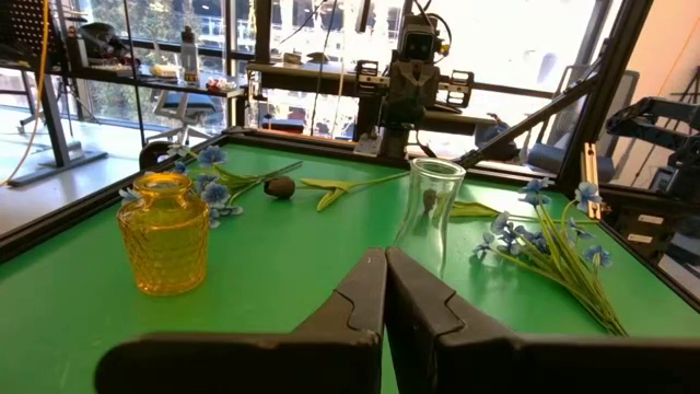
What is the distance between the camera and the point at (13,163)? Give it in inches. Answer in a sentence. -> The camera is separated from the point at (13,163) by 96.5 in.
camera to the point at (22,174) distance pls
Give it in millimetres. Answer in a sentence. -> Looking through the camera, the point at (22,174) is about 2326 mm away.
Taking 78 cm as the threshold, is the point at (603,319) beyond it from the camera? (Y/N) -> N.
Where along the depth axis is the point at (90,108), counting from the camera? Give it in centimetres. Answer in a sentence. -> The point at (90,108) appears at a camera distance of 331.1 cm.
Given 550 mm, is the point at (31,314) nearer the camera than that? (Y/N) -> Y.
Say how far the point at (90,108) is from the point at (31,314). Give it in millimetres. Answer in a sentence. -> Measured point to point, the point at (90,108) and the point at (31,314) are 3880 mm apart.
